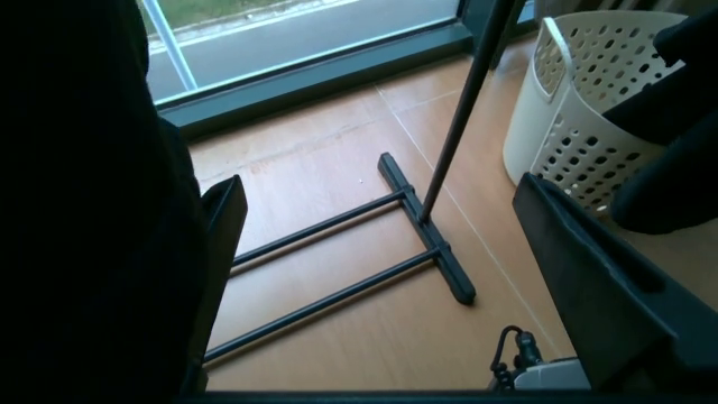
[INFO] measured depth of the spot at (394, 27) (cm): 97.3
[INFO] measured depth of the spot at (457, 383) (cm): 64.2
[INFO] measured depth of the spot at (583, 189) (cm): 64.3
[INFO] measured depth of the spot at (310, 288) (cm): 71.7
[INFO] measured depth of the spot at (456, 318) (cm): 69.3
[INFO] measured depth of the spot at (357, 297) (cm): 70.8
